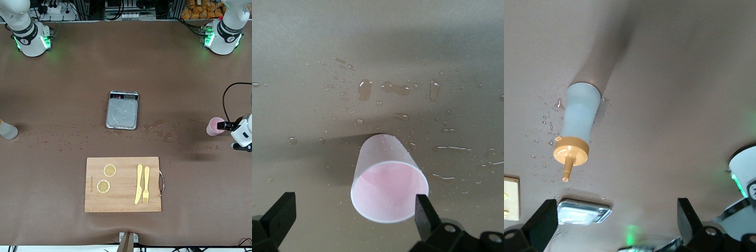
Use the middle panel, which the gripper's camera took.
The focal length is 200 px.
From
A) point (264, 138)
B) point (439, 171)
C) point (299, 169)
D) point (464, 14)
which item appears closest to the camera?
point (464, 14)

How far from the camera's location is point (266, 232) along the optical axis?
104mm

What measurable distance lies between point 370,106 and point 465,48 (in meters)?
0.127

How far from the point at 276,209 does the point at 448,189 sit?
0.261m

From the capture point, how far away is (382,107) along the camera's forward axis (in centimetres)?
25.3

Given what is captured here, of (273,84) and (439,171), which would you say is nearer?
(273,84)

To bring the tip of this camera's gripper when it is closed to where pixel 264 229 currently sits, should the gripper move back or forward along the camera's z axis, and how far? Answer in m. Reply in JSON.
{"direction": "back", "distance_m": 0.060}

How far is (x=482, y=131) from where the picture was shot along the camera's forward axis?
0.278m

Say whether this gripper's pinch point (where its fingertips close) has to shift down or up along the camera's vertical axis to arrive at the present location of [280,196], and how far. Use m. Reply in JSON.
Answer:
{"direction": "down", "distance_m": 0.041}

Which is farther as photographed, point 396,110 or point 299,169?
point 299,169

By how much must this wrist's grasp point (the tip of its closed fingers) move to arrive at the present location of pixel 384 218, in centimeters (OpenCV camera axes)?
(2.4, 3.8, 6.0)

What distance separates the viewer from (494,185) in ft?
1.043

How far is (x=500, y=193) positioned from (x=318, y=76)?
32.2 centimetres

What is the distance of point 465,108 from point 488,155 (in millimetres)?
86

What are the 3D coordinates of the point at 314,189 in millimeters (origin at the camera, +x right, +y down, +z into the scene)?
(-94, 94, 295)

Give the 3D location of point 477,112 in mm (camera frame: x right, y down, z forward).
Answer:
(128, -18, 266)

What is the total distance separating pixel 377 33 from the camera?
8.62 inches

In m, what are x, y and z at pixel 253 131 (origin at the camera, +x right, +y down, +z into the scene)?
(-0.159, 0.007, 0.251)

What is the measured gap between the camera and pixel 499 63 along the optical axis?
0.243 meters

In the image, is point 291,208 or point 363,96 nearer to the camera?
point 291,208

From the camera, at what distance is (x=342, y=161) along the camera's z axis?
0.280 m

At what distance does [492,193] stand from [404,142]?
17.4 centimetres

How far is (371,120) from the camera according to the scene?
0.849ft

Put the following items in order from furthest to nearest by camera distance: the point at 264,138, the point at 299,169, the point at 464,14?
the point at 299,169
the point at 264,138
the point at 464,14

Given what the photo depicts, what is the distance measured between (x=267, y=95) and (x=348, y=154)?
0.125 m

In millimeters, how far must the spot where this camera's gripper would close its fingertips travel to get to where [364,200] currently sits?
65

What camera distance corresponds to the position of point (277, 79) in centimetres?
22.8
